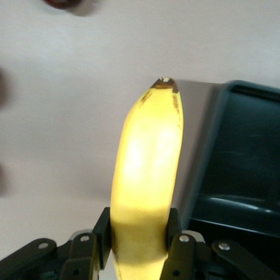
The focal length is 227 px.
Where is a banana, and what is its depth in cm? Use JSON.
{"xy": [146, 170], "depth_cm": 12.1}
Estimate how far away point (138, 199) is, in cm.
12.4
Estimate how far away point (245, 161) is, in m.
0.344
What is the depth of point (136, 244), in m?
0.129
